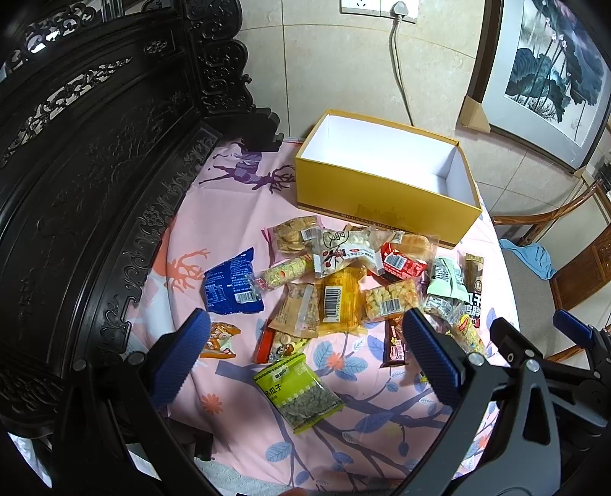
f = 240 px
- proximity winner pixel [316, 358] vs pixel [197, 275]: Pixel [316, 358]
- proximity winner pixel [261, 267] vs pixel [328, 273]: Pixel [328, 273]
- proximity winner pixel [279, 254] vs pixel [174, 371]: Pixel [174, 371]
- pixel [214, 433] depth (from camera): 22.6 cm
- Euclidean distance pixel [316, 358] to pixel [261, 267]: 17.0 cm
